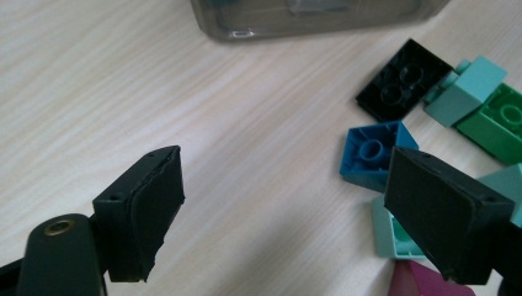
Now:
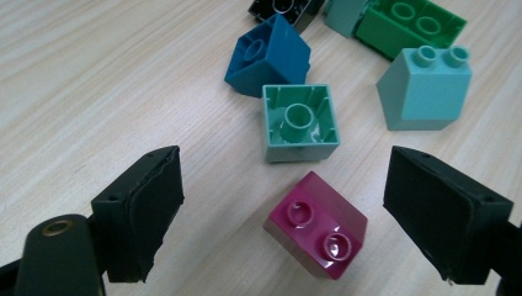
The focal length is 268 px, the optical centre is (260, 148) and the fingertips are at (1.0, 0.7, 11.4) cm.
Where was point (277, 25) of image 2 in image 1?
[400, 135]
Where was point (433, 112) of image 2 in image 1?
out of view
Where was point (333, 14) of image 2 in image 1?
[435, 105]
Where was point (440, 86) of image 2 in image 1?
out of view
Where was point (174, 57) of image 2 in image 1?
[287, 140]
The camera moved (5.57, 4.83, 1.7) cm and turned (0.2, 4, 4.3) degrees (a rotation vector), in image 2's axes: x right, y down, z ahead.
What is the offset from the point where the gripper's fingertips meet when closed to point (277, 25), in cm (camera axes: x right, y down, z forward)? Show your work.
In image 1: (400, 135)
Lens distortion: small
With the camera's turn undone = (400, 135) rotated by (-0.2, -4, -4.3) degrees = (376, 127)
Shift in y = 127 - 25 = 102 px
Pixels from centre = 127 - 148 = -21 px
Depth = (focal length · move down - pixels from centre · move ahead) / shift = (268 · 4.83 - (-21) · 1.7) / 102 = (1294.44 - (-35.7)) / 102 = 1330.14 / 102 = 13.0 cm
Right of the camera = (x - centre x) · depth / focal length = (277 - 260) · 13.0 / 268 = 0.8 cm
Down from the camera = (y - centre y) · depth / focal length = (25 - 148) · 13.0 / 268 = -6.0 cm
From the fingertips = (right, down, depth) - fingertips = (0.8, -6.0, 13.0) - (1.0, 0.7, 11.4) = (-0.2, -6.7, 1.6) cm
If I closed now, would that point be between the fingertips? no
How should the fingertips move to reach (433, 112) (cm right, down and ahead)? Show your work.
In image 1: out of view, so can't triangulate
Estimated depth ≈ 13.5 cm
Right of the camera = (x - centre x) · depth / focal length = (433 - 260) · 13.5 / 268 = 8.7 cm
Down from the camera = (y - centre y) · depth / focal length = (112 - 148) · 13.5 / 268 = -1.8 cm
From the fingertips = (right, down, depth) - fingertips = (8.7, -1.8, 13.5) - (1.0, 0.7, 11.4) = (7.7, -2.5, 2.1) cm
If I closed now, would that point be between the fingertips? no
